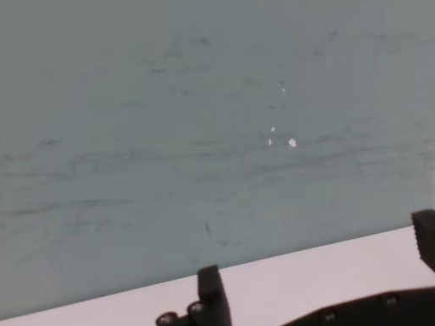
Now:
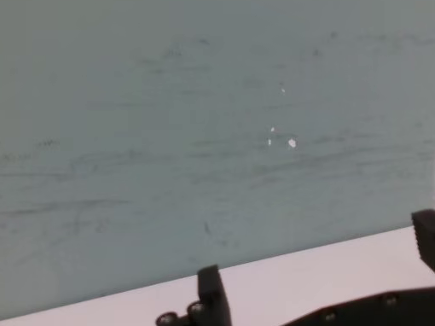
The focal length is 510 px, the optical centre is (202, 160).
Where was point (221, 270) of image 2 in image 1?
[221, 270]
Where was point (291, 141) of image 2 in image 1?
[291, 141]
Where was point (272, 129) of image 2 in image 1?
[272, 129]
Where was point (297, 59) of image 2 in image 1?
[297, 59]
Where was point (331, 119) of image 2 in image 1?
[331, 118]
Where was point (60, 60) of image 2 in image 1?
[61, 59]
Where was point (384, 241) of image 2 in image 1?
[384, 241]
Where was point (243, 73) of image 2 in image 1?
[243, 73]
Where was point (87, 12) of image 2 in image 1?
[87, 12]
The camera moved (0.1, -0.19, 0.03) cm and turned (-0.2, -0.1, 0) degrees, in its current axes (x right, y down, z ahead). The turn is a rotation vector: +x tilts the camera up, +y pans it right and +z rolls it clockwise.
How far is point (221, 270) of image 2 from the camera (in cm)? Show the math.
Match in image 1: (221, 270)
Lens distortion: small
Corrected for the turn = (221, 270) rotated by (0.2, 0.1, 0) degrees = (222, 268)
Disparity in y = 268 - 270 = -2 px, too small to triangulate
Depth by eye ≈ 54.7 cm
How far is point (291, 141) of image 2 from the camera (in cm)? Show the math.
Match in image 1: (291, 141)
Lens distortion: small
Corrected for the turn = (291, 141) rotated by (0.2, 0.1, 0) degrees = (292, 139)
Disparity in y = 139 - 141 = -2 px, too small to triangulate
Depth by eye ≈ 55.5 cm
